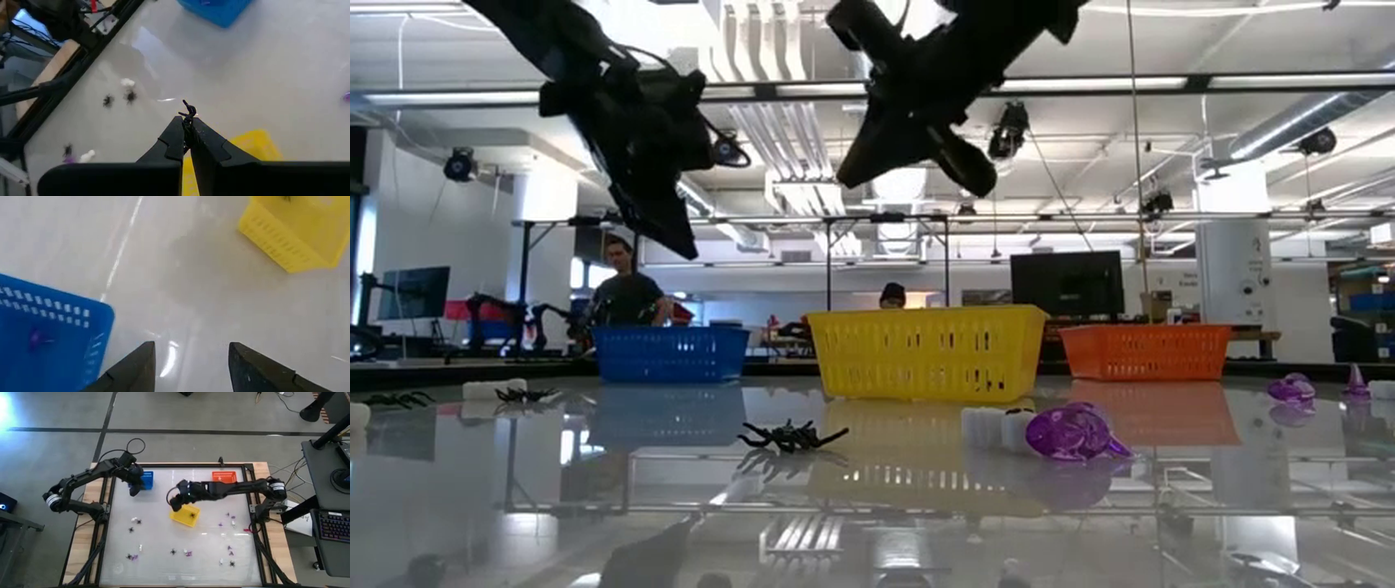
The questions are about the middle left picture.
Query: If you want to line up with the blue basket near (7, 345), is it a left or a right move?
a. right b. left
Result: b
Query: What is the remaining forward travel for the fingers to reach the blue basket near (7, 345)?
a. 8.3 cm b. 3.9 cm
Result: a
